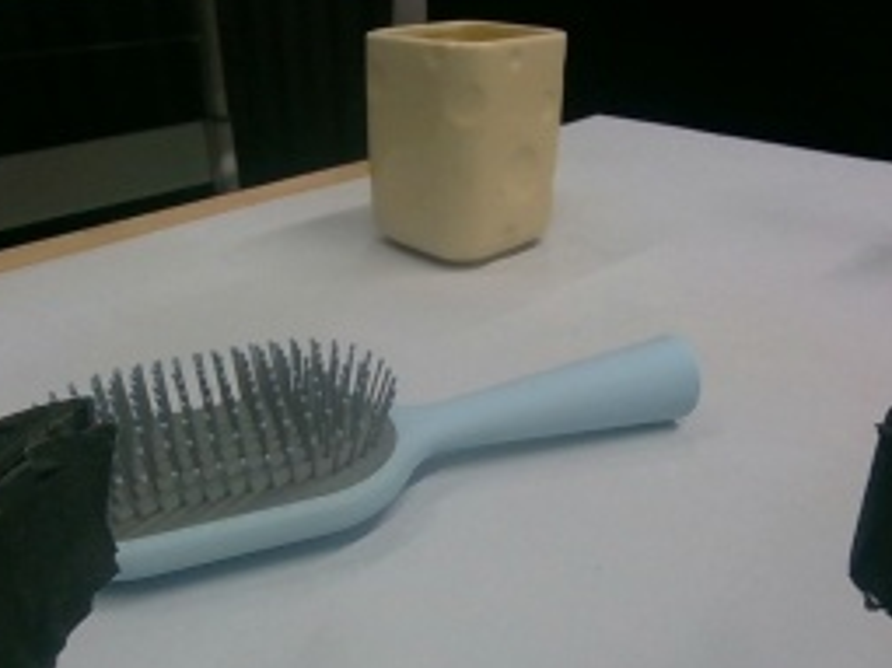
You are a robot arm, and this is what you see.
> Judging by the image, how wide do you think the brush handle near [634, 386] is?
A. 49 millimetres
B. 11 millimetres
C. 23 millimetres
C. 23 millimetres
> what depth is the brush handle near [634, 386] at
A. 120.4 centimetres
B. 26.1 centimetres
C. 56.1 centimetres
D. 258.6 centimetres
B. 26.1 centimetres
